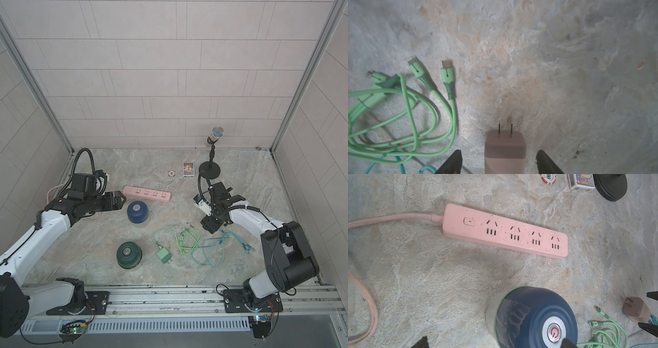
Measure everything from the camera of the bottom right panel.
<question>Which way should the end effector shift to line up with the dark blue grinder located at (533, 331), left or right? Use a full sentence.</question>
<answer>For alignment with the dark blue grinder located at (533, 331), the direction of travel is right.</answer>
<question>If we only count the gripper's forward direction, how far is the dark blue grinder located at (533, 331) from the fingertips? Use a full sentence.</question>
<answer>The forward distance from the fingertips along the gripper's pointing direction to the dark blue grinder located at (533, 331) is 3.3 cm.</answer>
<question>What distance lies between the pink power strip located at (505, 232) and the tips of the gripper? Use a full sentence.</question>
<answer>The straight-line distance between the gripper tips and the pink power strip located at (505, 232) is 17.3 cm.</answer>
